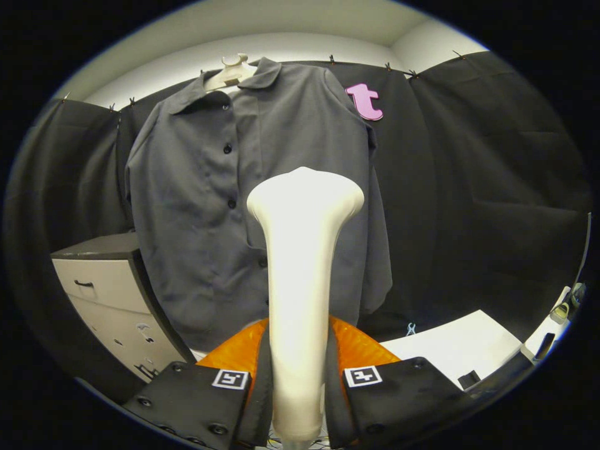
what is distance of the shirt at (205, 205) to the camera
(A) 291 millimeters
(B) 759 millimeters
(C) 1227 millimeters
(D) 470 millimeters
A

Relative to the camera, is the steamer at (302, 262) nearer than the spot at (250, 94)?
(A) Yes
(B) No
A

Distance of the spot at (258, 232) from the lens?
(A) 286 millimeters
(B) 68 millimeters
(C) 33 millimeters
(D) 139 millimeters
A

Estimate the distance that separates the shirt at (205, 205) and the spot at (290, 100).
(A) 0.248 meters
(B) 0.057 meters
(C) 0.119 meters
A

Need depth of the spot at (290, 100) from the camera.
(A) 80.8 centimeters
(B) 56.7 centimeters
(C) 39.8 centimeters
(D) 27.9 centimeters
D

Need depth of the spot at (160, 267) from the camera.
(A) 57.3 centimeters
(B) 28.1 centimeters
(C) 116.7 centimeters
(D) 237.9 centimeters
B

